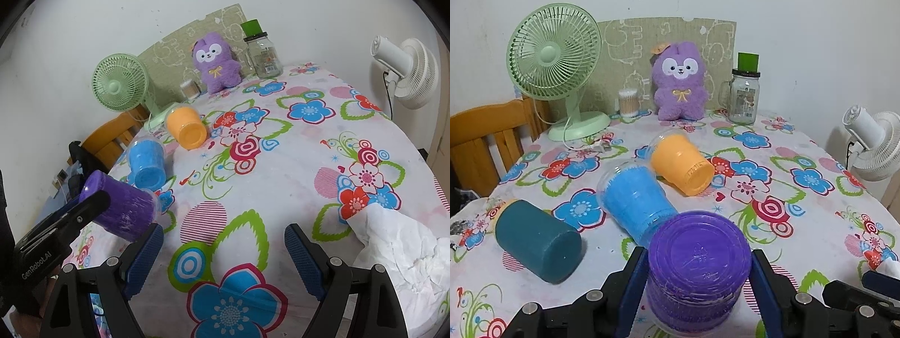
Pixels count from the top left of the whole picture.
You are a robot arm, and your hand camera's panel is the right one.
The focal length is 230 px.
real length of the orange cup @ (x=683, y=168)	9.2 cm
nearer the camera, the blue cup @ (x=635, y=203) or the cotton swab pot @ (x=628, y=103)	the blue cup
required jaw opening for the orange cup @ (x=683, y=168)	6.2 cm
the purple plush toy @ (x=680, y=83) / the green fan @ (x=557, y=60) distance	30.0 cm
which nearer the green fan @ (x=557, y=60) vs the purple cup @ (x=700, y=270)	the purple cup
the orange cup @ (x=683, y=168) → the green lid @ (x=748, y=62) length	36.6 cm
